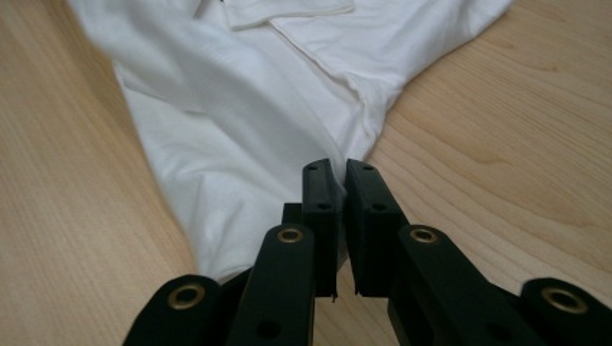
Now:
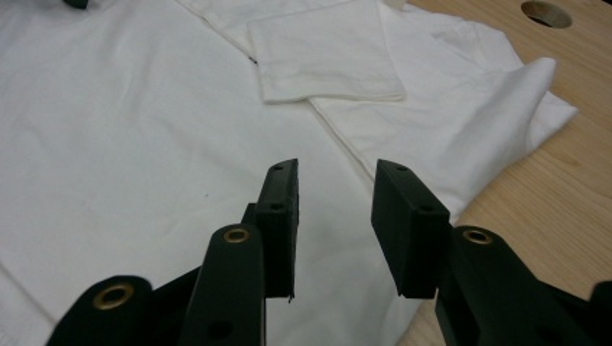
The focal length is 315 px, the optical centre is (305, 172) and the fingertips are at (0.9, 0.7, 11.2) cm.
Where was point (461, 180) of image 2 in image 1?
[400, 60]
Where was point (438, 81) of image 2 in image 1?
out of view
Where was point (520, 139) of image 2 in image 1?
[454, 22]
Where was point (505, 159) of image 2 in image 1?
[441, 40]
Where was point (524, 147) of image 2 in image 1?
[461, 32]
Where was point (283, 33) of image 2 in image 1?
out of view
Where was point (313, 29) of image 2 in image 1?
out of view
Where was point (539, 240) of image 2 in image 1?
[471, 106]
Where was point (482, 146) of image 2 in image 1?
[417, 31]
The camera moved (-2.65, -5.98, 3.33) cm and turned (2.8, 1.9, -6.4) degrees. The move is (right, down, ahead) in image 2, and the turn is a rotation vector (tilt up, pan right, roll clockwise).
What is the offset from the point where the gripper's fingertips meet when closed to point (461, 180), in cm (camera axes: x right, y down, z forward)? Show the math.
Match in image 1: (400, 60)
Lens distortion: small
Without the rotation = (400, 60) rotated by (-2.8, -1.9, 6.4) degrees = (398, 88)
Parallax in y = 88 - 180 = -92 px
Pixels from centre = 88 - 172 = -84 px
Depth = (focal length · move down - pixels from centre · move ahead) / parallax = (315 · (-5.98) - (-84) · 3.33) / (-92) = (-1883.7 - (-279.72)) / (-92) = -1603.98 / (-92) = 17.4 cm
Right of the camera = (x - centre x) · depth / focal length = (461 - 305) · 17.4 / 315 = 8.6 cm
Down from the camera = (y - centre y) · depth / focal length = (180 - 172) · 17.4 / 315 = 0.4 cm
From the fingertips = (right, down, depth) - fingertips = (8.6, 0.4, 17.4) - (0.9, 0.7, 11.2) = (7.7, -0.3, 6.2) cm
If I closed now, would that point be between the fingertips? no
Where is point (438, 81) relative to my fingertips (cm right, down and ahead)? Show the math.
Match in image 1: out of view, so can't triangulate
Depth ≈ 23.1 cm
Right of the camera = (x - centre x) · depth / focal length = (438 - 305) · 23.1 / 315 = 9.8 cm
Down from the camera = (y - centre y) · depth / focal length = (81 - 172) · 23.1 / 315 = -6.7 cm
From the fingertips = (right, down, depth) - fingertips = (9.8, -6.7, 23.1) - (0.9, 0.7, 11.2) = (8.9, -7.4, 11.9) cm
If I closed now, would that point be between the fingertips? no
